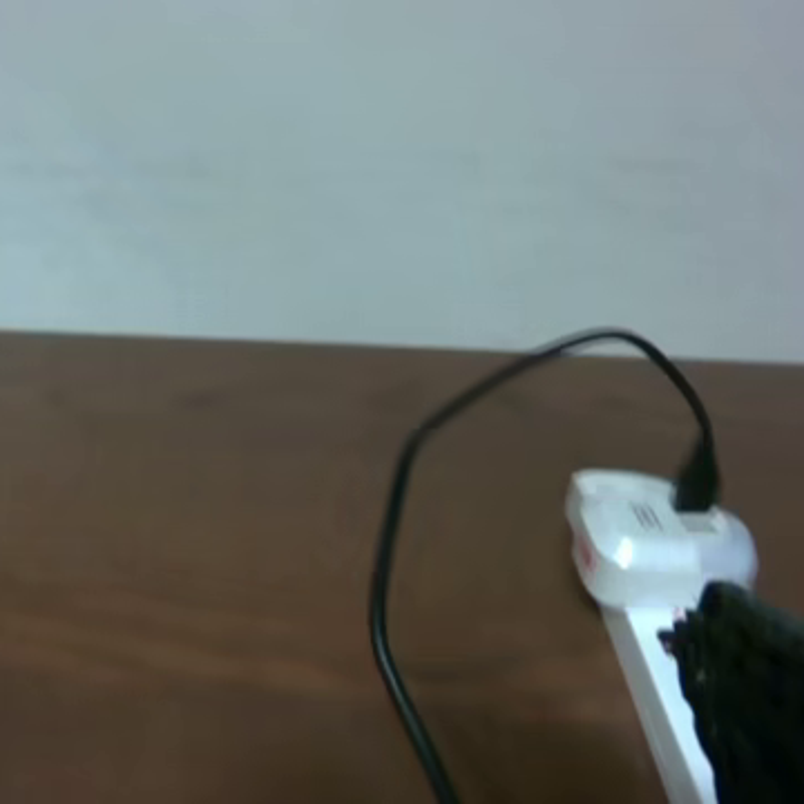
The separation between the fingertips and the white adapter at 651,550 measures 256 mm.
